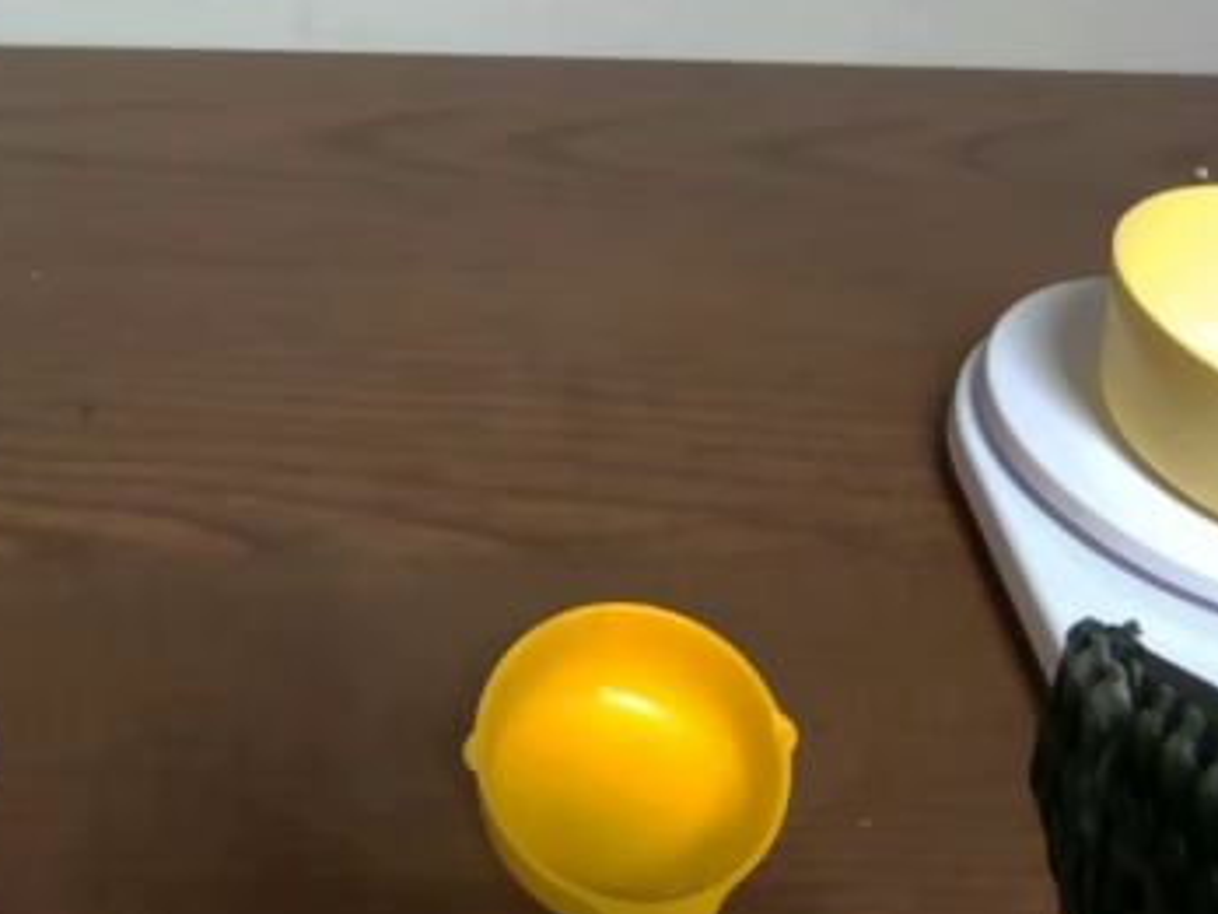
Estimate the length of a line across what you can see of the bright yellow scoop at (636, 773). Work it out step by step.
Real span ≈ 6.3 cm
Edge pixels: (494, 677), (758, 856)
Span in pixels = sqrt((758 - 494)^2 + (856 - 677)^2) = 319 px
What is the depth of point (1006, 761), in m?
0.26
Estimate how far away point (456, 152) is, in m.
0.51
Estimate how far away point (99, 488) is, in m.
0.33
